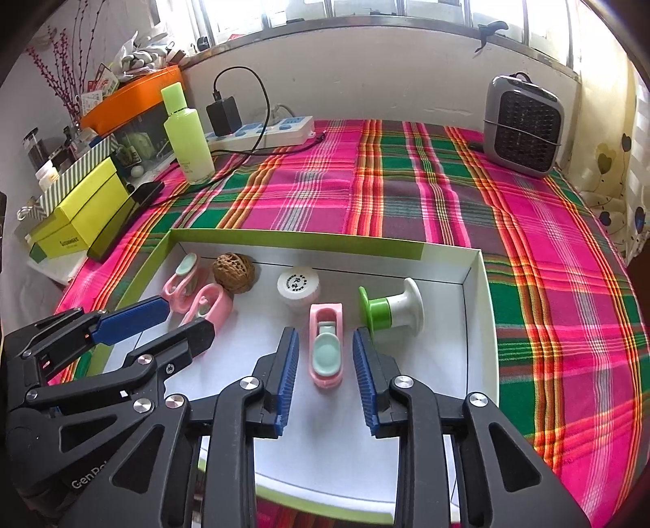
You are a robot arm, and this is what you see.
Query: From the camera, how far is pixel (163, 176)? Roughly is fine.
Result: Depth: 38 cm.
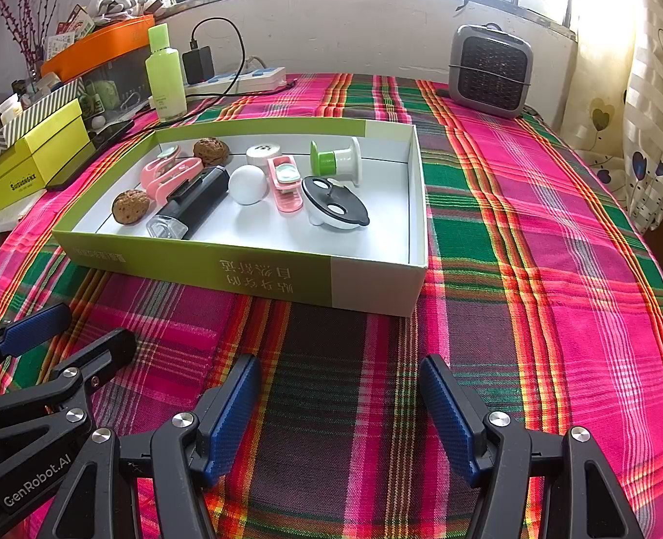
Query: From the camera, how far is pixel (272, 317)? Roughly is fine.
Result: Depth: 14 cm.
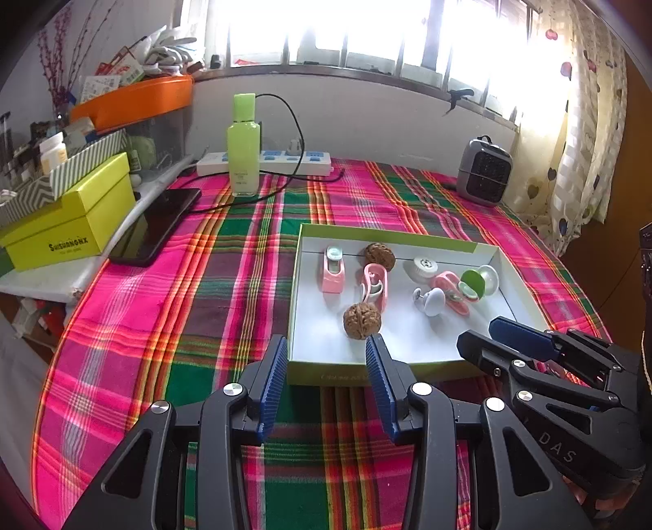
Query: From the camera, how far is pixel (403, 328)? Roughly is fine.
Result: Depth: 20 cm.
